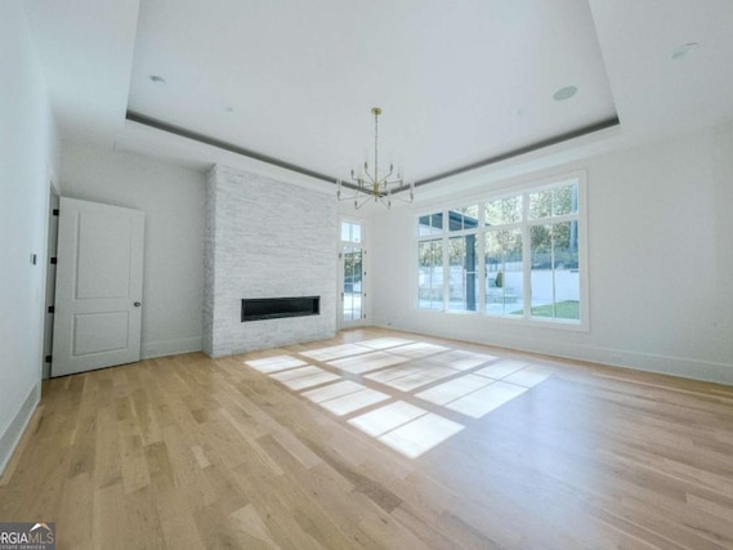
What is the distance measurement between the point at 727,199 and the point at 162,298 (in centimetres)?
778

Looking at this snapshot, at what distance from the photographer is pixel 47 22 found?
2.33 m

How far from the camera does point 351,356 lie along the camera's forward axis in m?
4.80

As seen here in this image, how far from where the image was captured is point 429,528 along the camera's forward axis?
1419 millimetres

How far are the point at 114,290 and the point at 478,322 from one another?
591 cm

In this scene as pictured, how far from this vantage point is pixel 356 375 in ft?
12.4

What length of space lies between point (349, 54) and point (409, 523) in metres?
3.52

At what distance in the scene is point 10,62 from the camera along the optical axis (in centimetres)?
205

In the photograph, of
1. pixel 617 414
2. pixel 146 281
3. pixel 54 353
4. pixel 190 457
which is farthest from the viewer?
pixel 146 281

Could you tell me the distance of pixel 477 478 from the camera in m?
1.78

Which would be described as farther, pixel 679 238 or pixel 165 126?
pixel 165 126

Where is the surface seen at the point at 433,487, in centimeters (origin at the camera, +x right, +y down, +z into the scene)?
(40, 123, 171)

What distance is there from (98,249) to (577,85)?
629cm

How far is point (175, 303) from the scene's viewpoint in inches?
201

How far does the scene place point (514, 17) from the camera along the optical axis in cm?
228

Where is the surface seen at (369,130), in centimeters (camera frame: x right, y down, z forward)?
(6, -200, 412)

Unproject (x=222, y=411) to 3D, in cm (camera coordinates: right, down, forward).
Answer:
(-131, 126, 285)

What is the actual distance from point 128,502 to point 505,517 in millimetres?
1997

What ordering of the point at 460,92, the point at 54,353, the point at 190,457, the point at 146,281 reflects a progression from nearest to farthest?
the point at 190,457
the point at 460,92
the point at 54,353
the point at 146,281

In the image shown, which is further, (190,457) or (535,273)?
(535,273)

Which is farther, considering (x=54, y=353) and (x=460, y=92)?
(x=54, y=353)

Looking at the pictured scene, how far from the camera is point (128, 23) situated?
233cm

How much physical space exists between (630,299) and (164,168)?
7.29 meters
